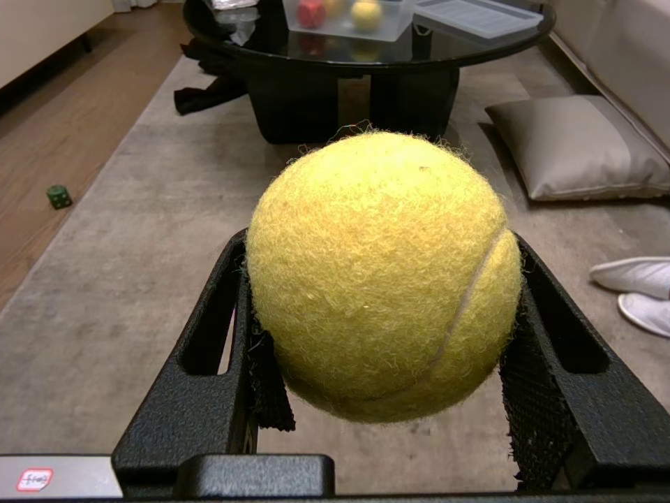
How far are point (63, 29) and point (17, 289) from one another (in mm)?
1341

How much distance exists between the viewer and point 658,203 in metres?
1.201

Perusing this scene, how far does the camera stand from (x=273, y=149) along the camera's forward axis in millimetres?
1406

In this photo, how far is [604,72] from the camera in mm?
1398

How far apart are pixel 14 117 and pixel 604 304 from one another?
6.269ft

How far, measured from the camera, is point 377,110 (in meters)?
1.241

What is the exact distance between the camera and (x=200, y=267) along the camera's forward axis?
102.7 centimetres

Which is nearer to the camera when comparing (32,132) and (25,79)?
(32,132)

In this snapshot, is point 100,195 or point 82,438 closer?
point 82,438

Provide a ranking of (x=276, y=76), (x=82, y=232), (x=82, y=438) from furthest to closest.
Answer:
(x=276, y=76)
(x=82, y=232)
(x=82, y=438)

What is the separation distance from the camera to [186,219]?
45.58 inches

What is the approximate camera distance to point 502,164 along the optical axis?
1.336 m

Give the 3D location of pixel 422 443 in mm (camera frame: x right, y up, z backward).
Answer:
(137, -304, -722)

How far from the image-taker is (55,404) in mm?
777

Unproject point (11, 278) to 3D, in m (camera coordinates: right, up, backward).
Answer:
(-0.734, -0.061, -1.014)

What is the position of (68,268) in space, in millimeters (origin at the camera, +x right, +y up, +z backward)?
(-613, -39, -1030)

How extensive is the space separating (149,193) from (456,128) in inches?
38.10

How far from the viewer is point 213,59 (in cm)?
184.7

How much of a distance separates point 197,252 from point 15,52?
1.176 m

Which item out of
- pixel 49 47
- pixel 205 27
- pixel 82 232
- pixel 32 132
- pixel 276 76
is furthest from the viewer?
pixel 49 47

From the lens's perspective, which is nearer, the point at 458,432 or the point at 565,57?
the point at 458,432

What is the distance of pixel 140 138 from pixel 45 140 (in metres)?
0.318

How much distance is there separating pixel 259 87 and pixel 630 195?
1039mm
